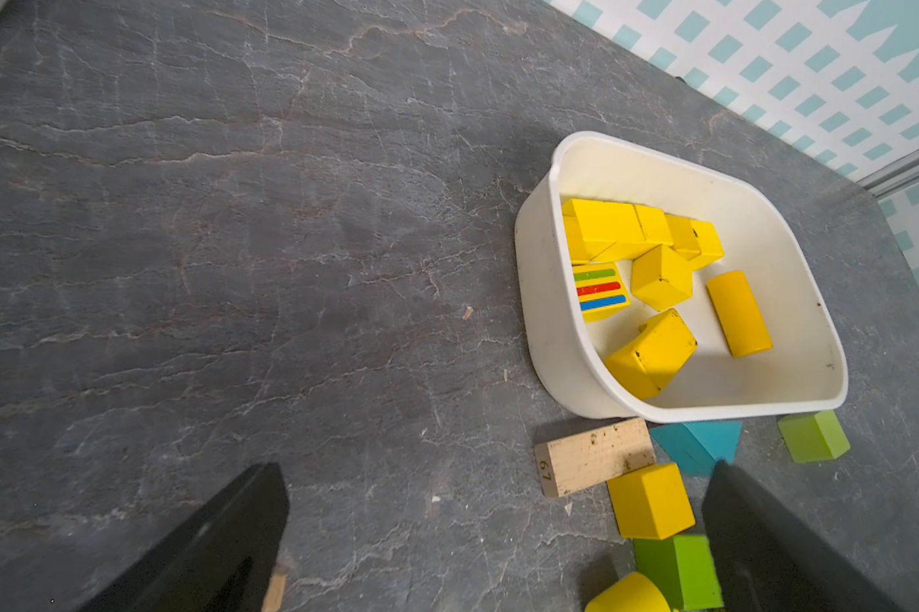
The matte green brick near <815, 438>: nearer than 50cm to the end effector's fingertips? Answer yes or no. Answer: Yes.
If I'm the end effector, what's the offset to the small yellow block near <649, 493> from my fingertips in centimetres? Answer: right: 8, down: 13, forward: 9
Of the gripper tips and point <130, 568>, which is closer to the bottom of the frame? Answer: Point <130, 568>.
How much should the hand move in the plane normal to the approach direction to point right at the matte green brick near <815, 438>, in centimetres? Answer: right: 24, down: 18
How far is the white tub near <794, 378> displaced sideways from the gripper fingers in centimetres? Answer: right: 22
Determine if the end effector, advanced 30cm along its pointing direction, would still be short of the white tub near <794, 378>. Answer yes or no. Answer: No.
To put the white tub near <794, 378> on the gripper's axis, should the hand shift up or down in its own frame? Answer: down
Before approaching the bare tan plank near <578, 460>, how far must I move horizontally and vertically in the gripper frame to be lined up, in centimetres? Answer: right: 5, down: 11
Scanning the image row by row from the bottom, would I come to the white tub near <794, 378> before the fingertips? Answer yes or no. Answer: No.
